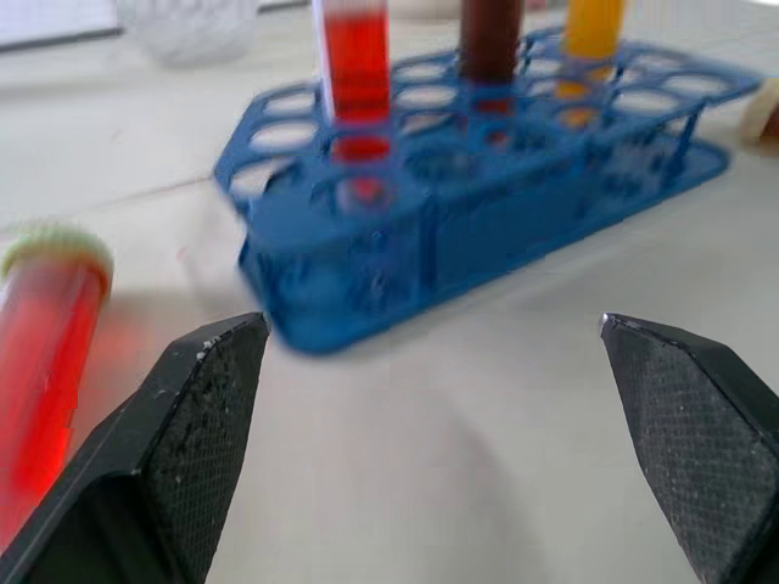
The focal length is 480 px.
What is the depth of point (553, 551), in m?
0.110
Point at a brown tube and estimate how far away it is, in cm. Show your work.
Pixel: (491, 21)
Opposite edges: (460, 39), (516, 43)
Span in the image = √((516 - 460)² + (43 - 39)²) = 56 px
Physical span ≈ 2.6 cm
Depth = focal length × physical span / span in the image = 480 × 2.6 / 56 = 22.3 cm
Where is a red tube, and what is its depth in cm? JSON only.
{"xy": [52, 295], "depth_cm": 15.3}
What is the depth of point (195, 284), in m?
0.192
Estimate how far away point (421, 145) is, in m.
0.184
